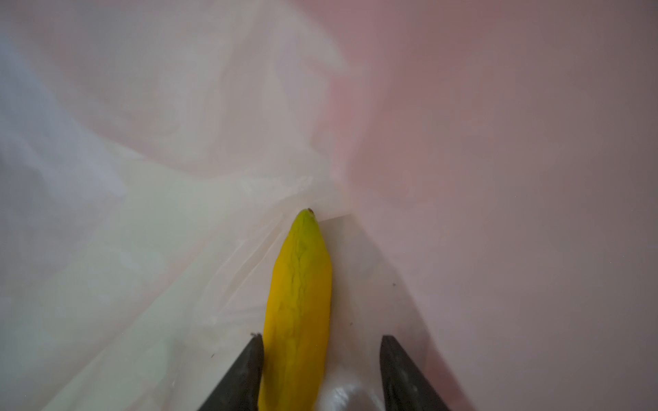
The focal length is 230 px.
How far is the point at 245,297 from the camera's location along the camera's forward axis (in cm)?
14.4

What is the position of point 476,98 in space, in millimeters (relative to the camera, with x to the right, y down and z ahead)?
(72, -52, 108)

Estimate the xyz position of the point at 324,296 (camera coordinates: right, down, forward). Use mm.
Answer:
(1, 33, 102)

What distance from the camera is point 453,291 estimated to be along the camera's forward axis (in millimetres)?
98

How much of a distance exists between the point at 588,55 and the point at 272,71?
16.8 cm

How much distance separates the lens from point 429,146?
113 millimetres

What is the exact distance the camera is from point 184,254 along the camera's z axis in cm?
17.6

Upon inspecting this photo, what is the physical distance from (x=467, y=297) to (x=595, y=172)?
0.208ft

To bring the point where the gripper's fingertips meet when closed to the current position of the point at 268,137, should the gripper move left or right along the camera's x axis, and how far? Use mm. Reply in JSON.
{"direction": "left", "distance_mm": 37}

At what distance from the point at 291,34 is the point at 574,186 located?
0.598 feet

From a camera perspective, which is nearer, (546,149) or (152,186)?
(546,149)

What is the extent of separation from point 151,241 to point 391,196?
200 millimetres

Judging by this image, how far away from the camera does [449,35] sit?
11.8 centimetres

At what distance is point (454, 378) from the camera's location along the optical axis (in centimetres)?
9.3

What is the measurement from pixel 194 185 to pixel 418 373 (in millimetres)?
188

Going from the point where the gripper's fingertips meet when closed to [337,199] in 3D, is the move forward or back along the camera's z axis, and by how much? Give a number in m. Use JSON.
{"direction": "forward", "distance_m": 0.034}

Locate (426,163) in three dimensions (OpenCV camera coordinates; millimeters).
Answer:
(50, -25, 112)

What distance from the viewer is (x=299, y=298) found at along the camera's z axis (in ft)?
0.313

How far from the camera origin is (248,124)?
0.559 feet

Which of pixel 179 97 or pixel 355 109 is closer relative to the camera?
pixel 355 109

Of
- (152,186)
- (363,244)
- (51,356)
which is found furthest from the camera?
(51,356)

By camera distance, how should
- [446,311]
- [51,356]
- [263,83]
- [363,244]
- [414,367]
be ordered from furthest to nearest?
[51,356]
[263,83]
[363,244]
[446,311]
[414,367]

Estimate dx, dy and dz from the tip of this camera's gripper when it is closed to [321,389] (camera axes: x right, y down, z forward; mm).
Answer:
(0, 29, 20)

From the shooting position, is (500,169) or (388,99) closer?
(500,169)

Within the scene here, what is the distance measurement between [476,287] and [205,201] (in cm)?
17.7

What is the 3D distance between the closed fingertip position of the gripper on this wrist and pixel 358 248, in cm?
4.7

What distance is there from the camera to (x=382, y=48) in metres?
0.133
